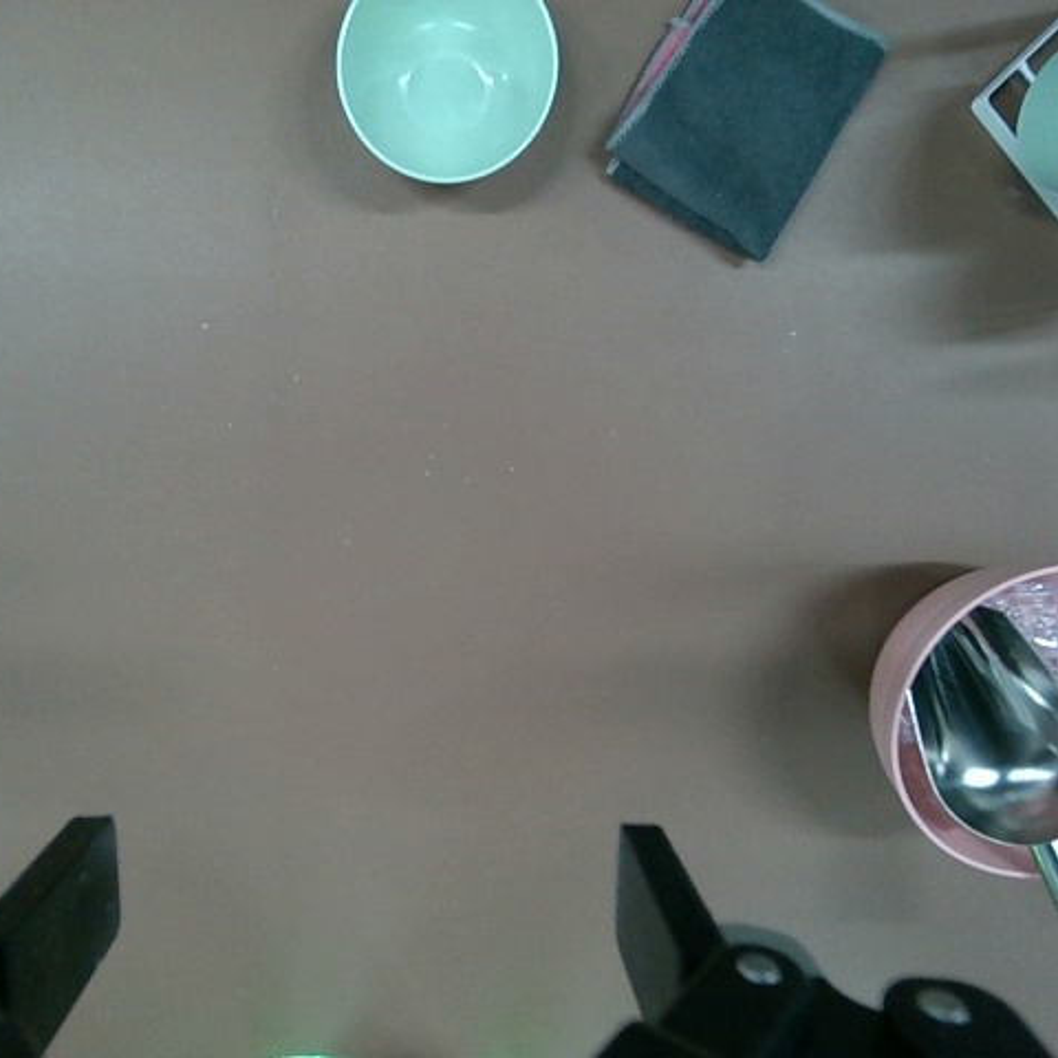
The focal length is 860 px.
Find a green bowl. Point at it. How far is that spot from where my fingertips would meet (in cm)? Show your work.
Where the fingertips would meet: at (374, 843), depth ≈ 16.4 cm
Green bowl: at (446, 80), depth ≈ 50.2 cm
Forward = object depth - fingertip depth = 50.2 - 16.4 = 33.8 cm
Right of the fingertips ≈ 2.0 cm
Down from the fingertips ≈ -32.7 cm
Distance = √(forward² + right² + down²) = √(33.8² + 2.0² + (-32.7)²) = 47.1 cm
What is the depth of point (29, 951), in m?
0.117
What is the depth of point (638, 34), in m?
0.504
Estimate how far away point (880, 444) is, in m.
0.553
